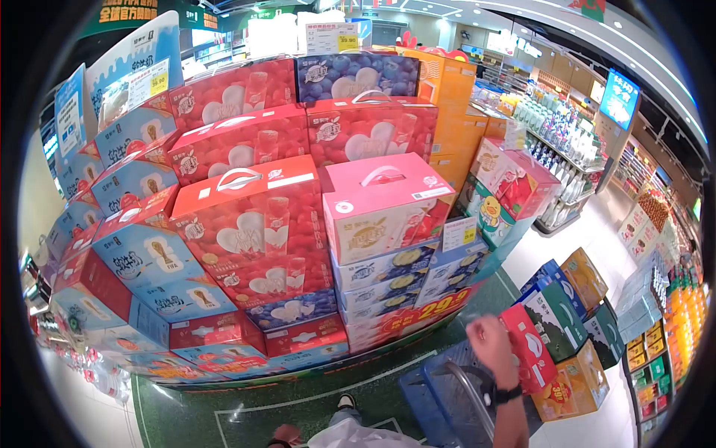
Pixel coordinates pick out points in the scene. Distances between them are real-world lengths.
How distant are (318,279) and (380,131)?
44.9 centimetres

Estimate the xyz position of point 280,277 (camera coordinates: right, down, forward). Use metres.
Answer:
(-0.244, 0.127, 0.600)

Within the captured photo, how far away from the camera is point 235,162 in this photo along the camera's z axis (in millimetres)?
423

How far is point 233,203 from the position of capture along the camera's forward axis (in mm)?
380

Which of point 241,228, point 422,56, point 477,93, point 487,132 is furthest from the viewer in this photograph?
point 477,93

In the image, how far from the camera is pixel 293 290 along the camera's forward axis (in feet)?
2.18

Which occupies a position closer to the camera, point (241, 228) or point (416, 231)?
point (241, 228)

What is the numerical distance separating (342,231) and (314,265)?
23.6 centimetres

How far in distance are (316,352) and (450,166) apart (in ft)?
2.80

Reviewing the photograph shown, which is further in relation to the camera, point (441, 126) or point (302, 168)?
point (441, 126)

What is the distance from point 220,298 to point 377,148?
60.8cm

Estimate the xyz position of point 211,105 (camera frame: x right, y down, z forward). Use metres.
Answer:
(-0.376, -0.305, 0.394)

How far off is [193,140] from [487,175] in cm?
83.6

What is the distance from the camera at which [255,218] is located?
16.59 inches

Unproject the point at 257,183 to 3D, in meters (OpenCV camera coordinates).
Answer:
(-0.216, -0.095, 0.406)

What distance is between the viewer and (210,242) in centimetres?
41.3

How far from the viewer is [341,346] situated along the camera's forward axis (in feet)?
2.89

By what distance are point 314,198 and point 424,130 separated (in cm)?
33.3

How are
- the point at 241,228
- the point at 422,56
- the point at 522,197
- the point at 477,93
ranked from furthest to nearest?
the point at 477,93, the point at 522,197, the point at 422,56, the point at 241,228

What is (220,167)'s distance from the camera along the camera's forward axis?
0.41 meters

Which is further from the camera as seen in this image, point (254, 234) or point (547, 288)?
point (547, 288)

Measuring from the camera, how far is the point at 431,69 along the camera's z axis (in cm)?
47.7

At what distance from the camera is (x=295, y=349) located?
74.3 cm
